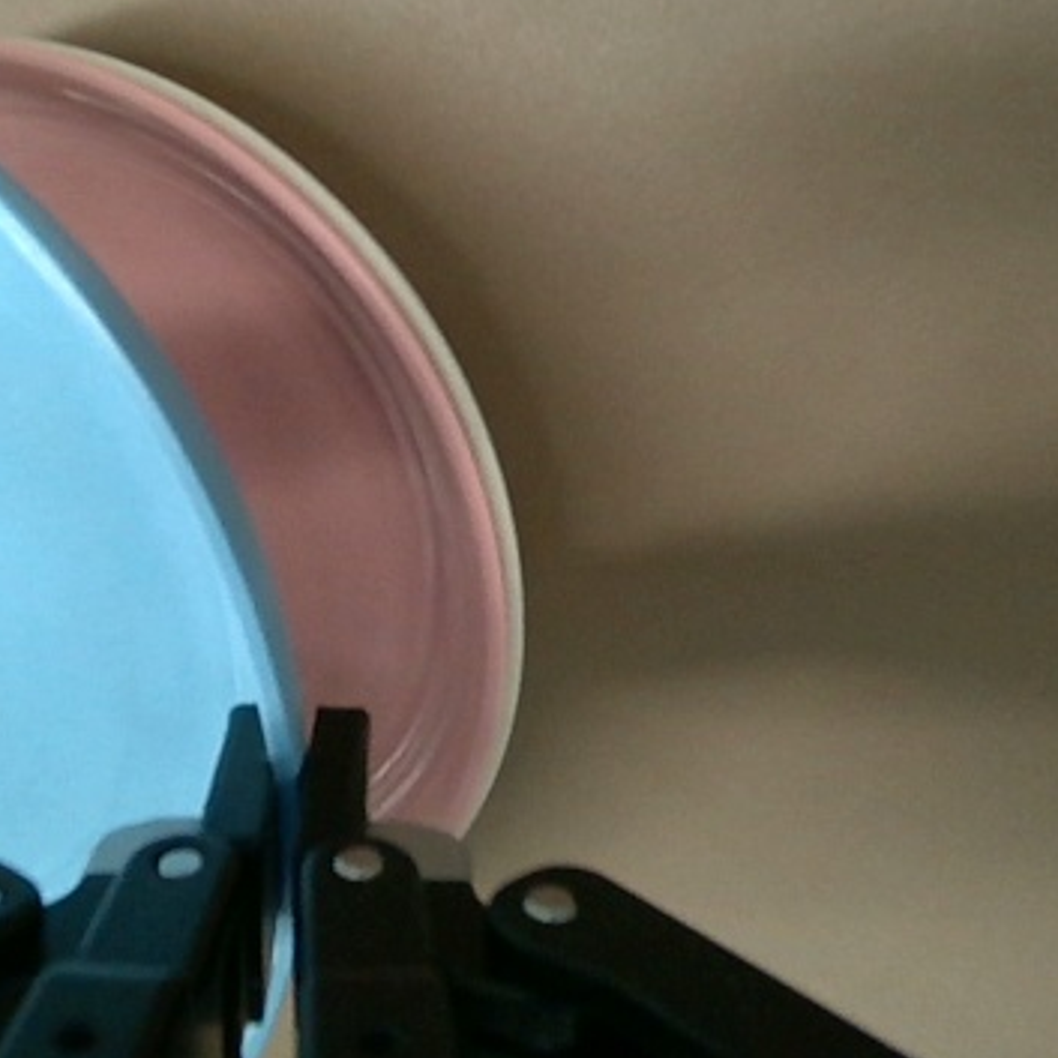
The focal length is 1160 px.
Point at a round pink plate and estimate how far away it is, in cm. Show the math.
Location: (364, 490)
Edges: (43, 44), (512, 722)
Apparent span = sqrt((512 - 43)^2 + (722 - 44)^2) = 824 px
Real span ≈ 15.1 cm
Distance from the camera = focal length * real span / apparent span = 1160 * 15.1 / 824 = 21.3 cm
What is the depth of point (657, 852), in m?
0.235
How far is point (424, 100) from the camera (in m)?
0.207
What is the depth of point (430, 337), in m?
0.205
